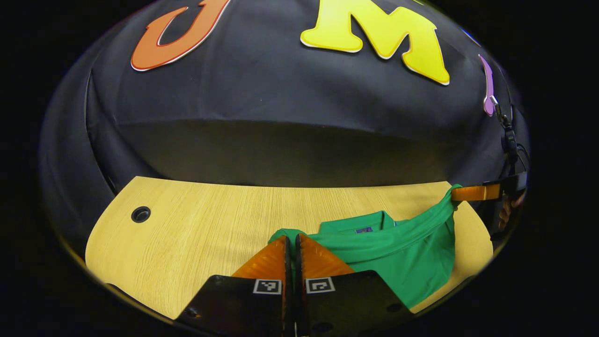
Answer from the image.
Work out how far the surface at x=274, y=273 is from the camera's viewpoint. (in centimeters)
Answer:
6.4
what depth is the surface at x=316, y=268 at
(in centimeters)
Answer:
6.8
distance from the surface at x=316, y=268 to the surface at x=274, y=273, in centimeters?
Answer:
2.4
